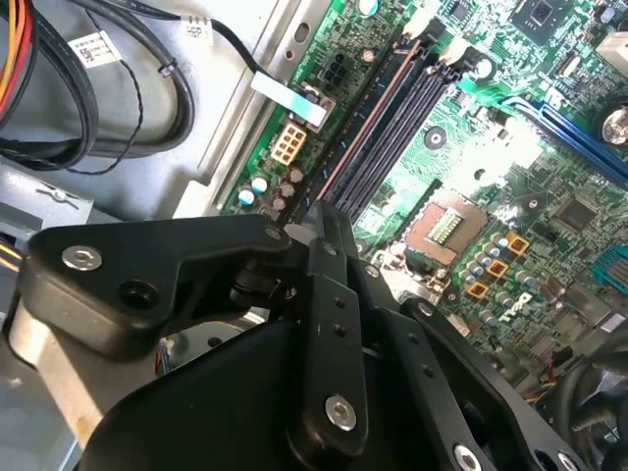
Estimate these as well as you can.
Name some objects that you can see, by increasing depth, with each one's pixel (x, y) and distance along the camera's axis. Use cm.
- red wire: [18, 70]; 13.9 cm
- black cable: [27, 74]; 14.2 cm
- capacitor: [295, 175]; 19.4 cm
- capacitor: [287, 188]; 19.7 cm
- capacitor: [259, 184]; 19.9 cm
- capacitor: [279, 203]; 20.0 cm
- capacitor: [246, 197]; 20.2 cm
- blue memory slot: [611, 166]; 20.9 cm
- green motherboard: [499, 182]; 21.8 cm
- capacitor: [492, 249]; 23.0 cm
- capacitor: [498, 238]; 23.1 cm
- capacitor: [483, 258]; 23.4 cm
- capacitor: [477, 270]; 23.5 cm
- capacitor: [466, 276]; 24.0 cm
- capacitor: [525, 278]; 24.4 cm
- capacitor: [553, 284]; 25.1 cm
- capacitor: [503, 298]; 25.2 cm
- capacitor: [487, 317]; 25.4 cm

